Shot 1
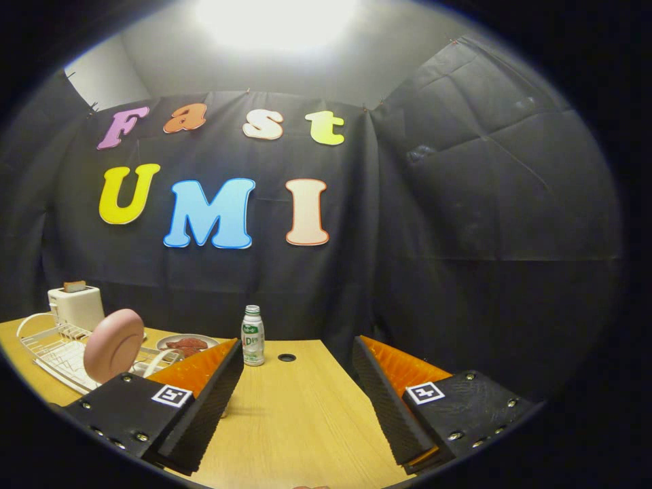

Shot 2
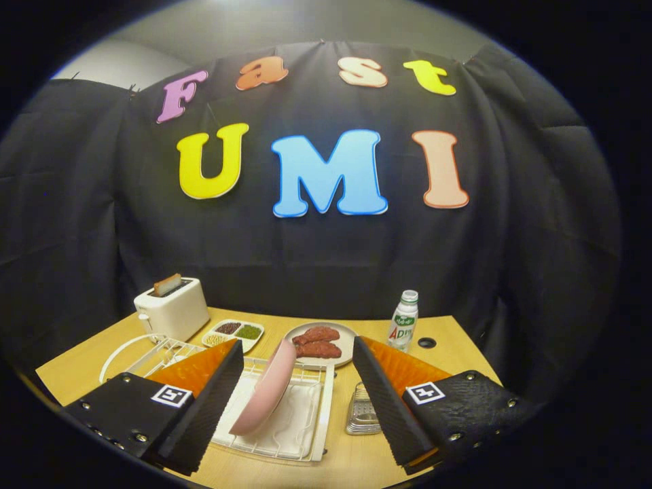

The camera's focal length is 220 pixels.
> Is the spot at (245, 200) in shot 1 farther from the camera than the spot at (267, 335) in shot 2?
yes
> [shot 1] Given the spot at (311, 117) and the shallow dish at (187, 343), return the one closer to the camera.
shallow dish at (187, 343)
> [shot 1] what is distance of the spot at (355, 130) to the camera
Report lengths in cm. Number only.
97
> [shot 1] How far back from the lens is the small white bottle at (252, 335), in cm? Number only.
48
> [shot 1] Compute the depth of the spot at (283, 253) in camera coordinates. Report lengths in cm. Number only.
79
